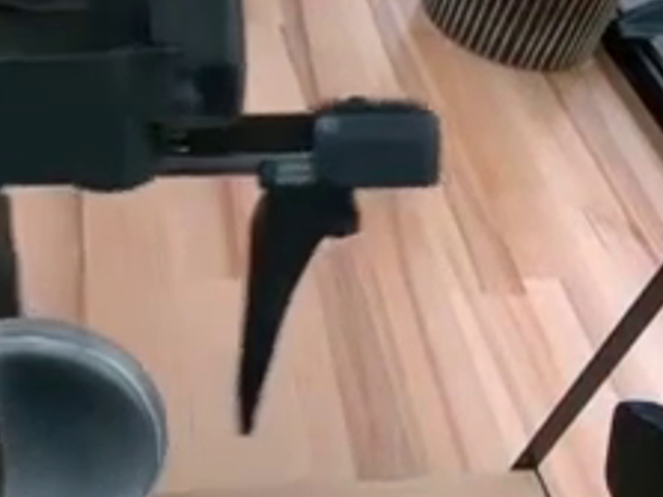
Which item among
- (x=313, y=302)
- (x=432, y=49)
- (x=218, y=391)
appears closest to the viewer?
(x=218, y=391)

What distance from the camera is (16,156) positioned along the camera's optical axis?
0.210 metres

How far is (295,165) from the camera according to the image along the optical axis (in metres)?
0.261

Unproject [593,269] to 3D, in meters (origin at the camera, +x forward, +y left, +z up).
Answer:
(0.552, -0.142, -0.012)

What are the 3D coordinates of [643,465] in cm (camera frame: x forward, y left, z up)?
(10.4, -3.2, -2.3)

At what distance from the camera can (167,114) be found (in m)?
0.218

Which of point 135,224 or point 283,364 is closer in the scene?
point 283,364

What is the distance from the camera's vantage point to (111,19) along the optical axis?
215 mm

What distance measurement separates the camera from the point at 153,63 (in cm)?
20.8

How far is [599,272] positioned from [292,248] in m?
0.323

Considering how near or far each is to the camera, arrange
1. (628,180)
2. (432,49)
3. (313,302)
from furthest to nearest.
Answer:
(432,49)
(628,180)
(313,302)

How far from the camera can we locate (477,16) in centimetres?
67.4

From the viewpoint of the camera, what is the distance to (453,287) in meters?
0.513

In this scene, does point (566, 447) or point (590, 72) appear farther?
point (590, 72)

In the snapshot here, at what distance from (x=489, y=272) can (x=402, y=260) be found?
0.048 m

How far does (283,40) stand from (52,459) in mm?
459

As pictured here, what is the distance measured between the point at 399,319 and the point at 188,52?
0.284 m

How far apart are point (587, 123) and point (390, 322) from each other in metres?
0.254

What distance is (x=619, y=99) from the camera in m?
0.691

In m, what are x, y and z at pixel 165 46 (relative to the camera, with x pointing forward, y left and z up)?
(0.215, 0.038, 0.045)

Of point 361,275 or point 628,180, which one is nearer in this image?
point 361,275

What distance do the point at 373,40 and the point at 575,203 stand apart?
18.1 cm

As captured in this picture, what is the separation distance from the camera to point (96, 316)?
434mm
